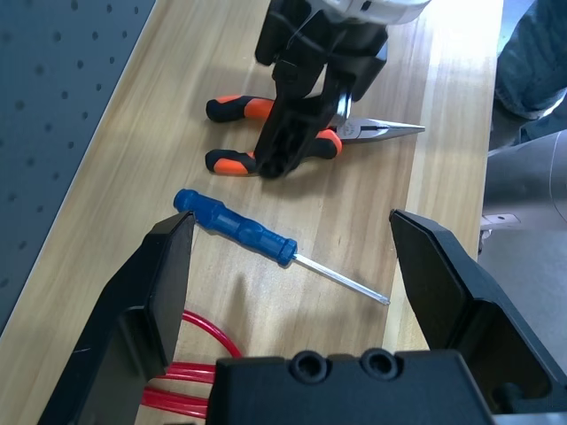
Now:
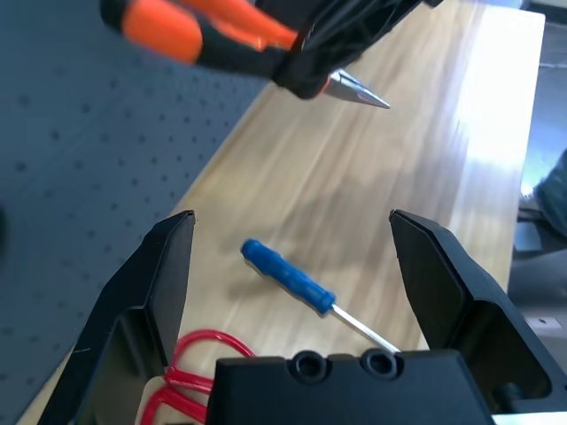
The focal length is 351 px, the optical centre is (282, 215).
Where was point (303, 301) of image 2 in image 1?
[259, 253]
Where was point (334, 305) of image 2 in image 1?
[297, 253]
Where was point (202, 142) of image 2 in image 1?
[94, 66]
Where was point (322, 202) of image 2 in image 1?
hidden
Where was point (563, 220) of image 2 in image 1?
[514, 98]
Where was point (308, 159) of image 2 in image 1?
[242, 72]
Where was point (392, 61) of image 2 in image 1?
out of view
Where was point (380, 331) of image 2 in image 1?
[352, 273]
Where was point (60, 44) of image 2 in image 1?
out of view
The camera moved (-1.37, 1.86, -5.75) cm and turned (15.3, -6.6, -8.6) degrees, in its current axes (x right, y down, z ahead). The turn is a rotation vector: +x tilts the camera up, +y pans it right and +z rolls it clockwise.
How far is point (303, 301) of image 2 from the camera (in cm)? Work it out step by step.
Match in image 1: (259, 253)
Lens distortion: small
With the camera's turn undone = (259, 253) rotated by (-15.3, 6.6, 8.6) degrees = (286, 352)
Parallax in y = 352 − 301 = 51 px
Pixels from centre = 352 − 215 = 137 px
Depth = (focal length × move down − pixels from centre × move ahead) / parallax = (351 × 1.86 − 137 × (-5.75)) / 51 = (652.86 − (-787.75)) / 51 = 1440.61 / 51 = 28.2 cm
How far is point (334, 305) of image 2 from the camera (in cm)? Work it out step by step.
Match in image 1: (297, 253)
Lens distortion: small
With the camera's turn undone = (297, 253) rotated by (-15.3, 6.6, 8.6) degrees = (327, 359)
Parallax in y = 359 − 305 = 54 px
Pixels from centre = 359 − 215 = 144 px
Depth = (focal length × move down − pixels from centre × move ahead) / parallax = (351 × 1.86 − 144 × (-5.75)) / 54 = (652.86 − (-828)) / 54 = 1480.86 / 54 = 27.4 cm
